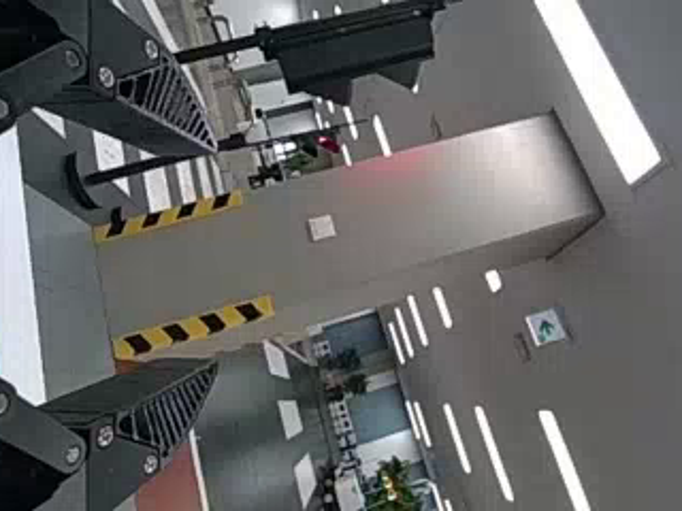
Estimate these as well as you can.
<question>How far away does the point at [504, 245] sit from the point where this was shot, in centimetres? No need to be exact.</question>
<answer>257</answer>
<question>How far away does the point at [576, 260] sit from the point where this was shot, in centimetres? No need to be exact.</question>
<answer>288</answer>
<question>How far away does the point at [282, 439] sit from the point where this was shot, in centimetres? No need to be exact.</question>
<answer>612</answer>
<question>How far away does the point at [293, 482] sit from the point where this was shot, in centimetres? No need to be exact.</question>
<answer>603</answer>
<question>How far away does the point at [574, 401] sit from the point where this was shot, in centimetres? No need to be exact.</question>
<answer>344</answer>
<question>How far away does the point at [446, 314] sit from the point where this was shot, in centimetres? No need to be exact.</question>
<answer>643</answer>
